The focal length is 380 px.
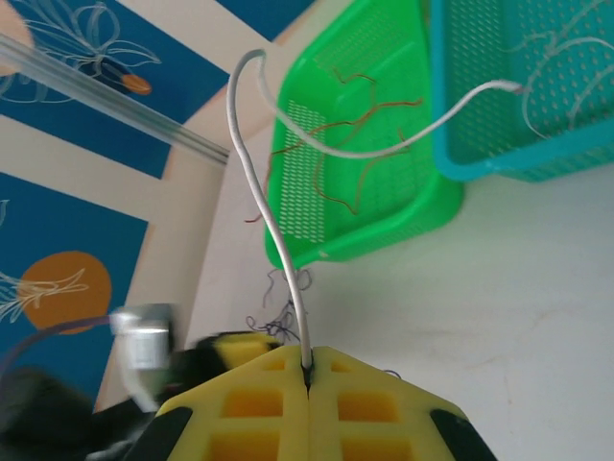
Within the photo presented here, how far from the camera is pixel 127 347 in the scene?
287 millimetres

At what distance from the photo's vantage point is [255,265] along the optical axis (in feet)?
2.25

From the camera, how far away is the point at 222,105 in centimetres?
82.1

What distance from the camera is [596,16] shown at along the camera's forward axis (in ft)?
1.15

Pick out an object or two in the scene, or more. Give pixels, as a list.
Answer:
- whitish cable (258, 181)

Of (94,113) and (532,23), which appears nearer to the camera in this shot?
(532,23)

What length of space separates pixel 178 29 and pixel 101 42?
17.4cm

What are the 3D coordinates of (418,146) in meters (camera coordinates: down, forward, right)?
(-0.105, 0.469, 0.141)

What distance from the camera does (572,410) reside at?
0.28 metres

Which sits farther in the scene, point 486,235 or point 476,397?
point 486,235

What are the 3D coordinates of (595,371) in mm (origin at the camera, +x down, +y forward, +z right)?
(103, 272, 212)

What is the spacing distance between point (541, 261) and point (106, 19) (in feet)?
2.44

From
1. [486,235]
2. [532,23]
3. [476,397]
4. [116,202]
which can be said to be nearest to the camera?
[476,397]

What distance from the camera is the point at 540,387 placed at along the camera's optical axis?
295 mm

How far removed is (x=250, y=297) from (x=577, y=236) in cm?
49.1

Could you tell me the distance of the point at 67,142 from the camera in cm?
77.6

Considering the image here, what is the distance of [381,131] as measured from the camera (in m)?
0.53

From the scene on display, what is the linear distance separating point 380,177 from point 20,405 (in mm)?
431
